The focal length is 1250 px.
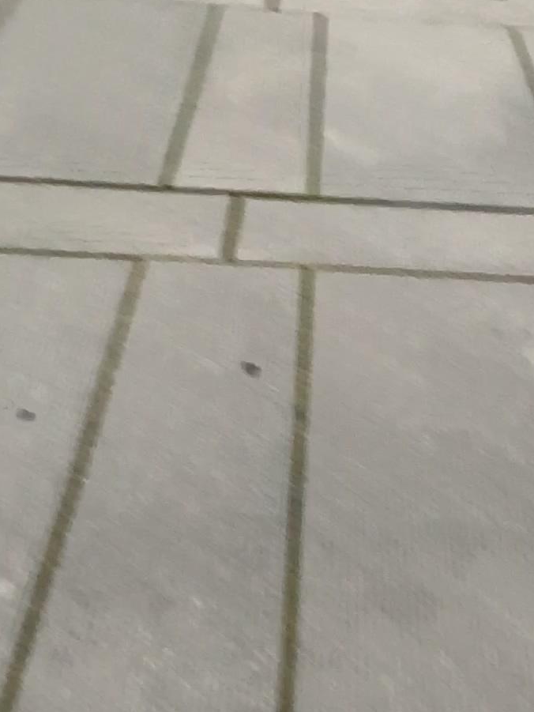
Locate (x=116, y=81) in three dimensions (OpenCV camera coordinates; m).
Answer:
(-0.49, -0.90, 4.13)

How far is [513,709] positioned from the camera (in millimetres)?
1850

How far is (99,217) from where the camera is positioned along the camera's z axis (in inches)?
127

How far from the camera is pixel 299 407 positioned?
2518mm

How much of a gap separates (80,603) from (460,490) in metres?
0.72

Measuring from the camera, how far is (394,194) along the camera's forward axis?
3430 millimetres

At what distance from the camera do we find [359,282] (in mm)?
2967

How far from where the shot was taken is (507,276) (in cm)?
302

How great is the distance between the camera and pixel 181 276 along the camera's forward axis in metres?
2.96

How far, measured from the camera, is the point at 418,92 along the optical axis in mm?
4186

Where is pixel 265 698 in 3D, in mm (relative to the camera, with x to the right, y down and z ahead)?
(-2, 500, 1860)

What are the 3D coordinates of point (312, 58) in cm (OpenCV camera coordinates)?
(16, -106, 445)

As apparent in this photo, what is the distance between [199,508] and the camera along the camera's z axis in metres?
2.24
